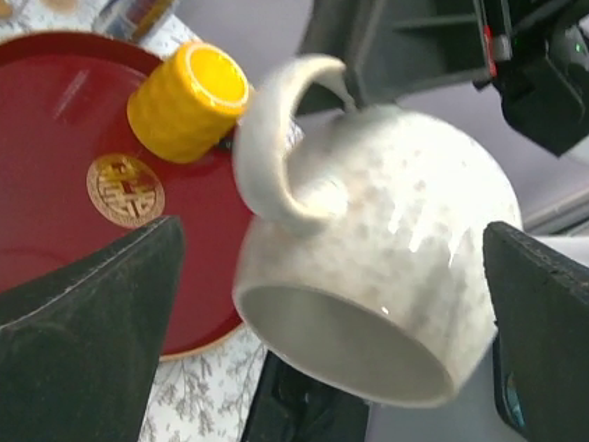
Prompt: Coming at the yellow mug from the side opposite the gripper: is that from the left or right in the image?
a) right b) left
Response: b

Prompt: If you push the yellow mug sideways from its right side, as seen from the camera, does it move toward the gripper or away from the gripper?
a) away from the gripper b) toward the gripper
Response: a

